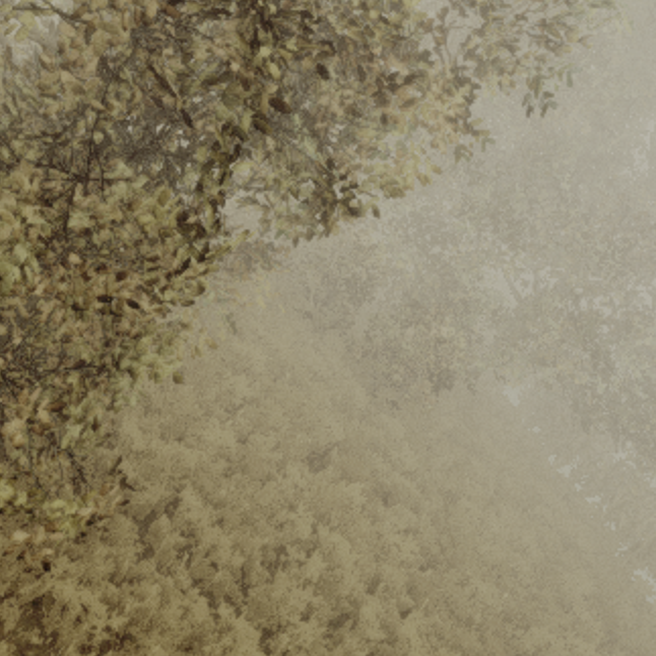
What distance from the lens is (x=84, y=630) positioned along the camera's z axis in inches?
226

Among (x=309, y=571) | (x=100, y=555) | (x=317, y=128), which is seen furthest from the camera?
(x=309, y=571)

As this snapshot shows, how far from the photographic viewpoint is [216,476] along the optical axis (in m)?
8.50

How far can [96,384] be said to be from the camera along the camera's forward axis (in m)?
5.26

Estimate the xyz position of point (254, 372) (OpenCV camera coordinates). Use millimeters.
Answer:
(-1342, 747, 11854)

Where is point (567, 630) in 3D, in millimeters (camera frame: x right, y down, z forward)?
(4095, 5116, 12073)

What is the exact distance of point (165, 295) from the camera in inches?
173

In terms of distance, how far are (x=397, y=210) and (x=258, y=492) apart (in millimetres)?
11270

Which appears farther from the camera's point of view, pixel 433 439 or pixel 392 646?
pixel 433 439

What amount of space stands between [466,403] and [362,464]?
26.8ft

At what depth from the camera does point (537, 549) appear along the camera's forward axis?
13.4m

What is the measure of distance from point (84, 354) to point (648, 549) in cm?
1624

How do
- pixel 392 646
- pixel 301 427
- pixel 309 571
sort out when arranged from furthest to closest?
pixel 301 427 → pixel 392 646 → pixel 309 571

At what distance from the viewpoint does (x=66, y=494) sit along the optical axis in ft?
21.9

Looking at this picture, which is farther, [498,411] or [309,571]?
[498,411]

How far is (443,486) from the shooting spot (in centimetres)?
1296

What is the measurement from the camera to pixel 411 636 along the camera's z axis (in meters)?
8.43

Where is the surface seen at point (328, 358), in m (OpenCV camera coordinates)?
(-0.03, 0.59, 14.31)

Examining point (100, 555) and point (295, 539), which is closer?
point (100, 555)

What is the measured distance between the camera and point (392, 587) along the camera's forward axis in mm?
9553

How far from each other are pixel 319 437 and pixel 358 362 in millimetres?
4179

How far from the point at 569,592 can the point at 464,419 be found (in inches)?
194

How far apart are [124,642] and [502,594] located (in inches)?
287
